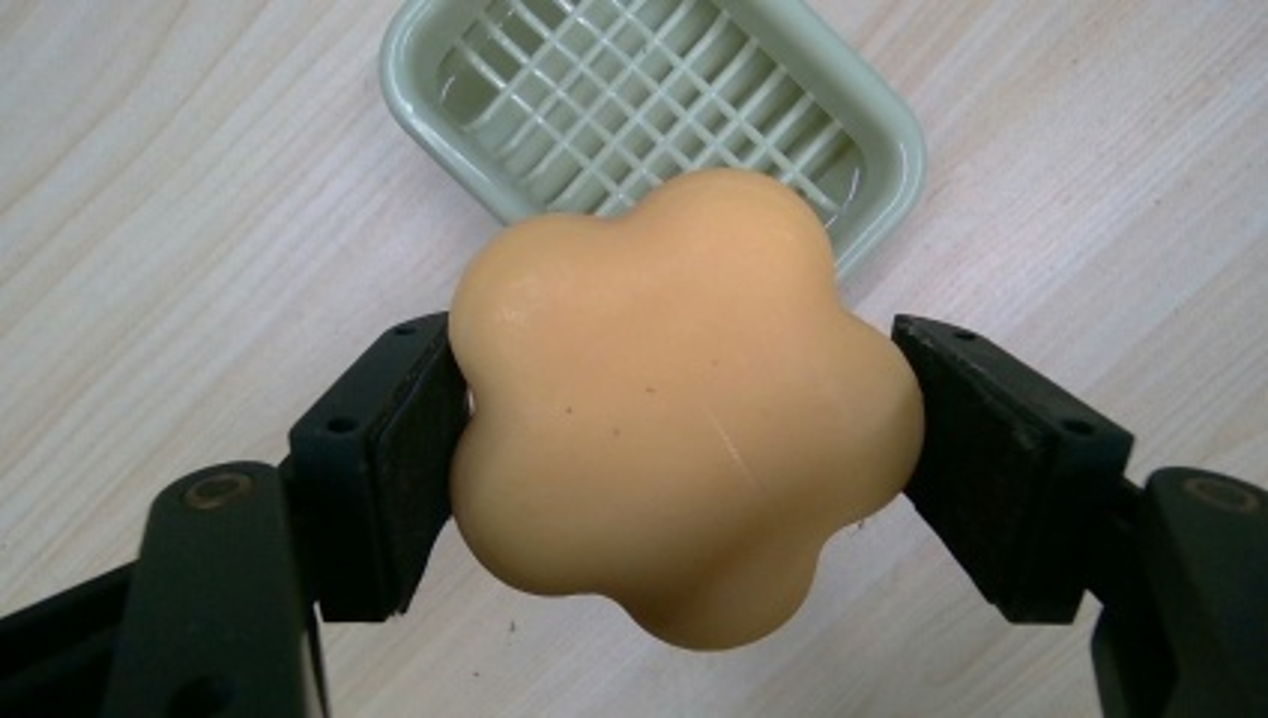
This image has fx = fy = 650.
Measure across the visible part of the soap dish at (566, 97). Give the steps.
Actual size: about 13.2 cm
Edges: (379, 67), (923, 154)
Size in the image = sqrt((923 - 379)^2 + (154 - 67)^2) = 551 px
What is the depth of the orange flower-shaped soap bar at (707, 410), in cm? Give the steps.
Actual size: about 6.2 cm
Edges: (452, 484), (897, 356)
Size in the image = sqrt((897 - 452)^2 + (484 - 356)^2) = 463 px
Depth = focal length * actual size / size in the image = 650 * 6.2 / 463 = 8.7 cm
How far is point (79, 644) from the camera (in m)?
0.060
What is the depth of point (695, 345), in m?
0.081
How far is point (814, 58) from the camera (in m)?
0.155
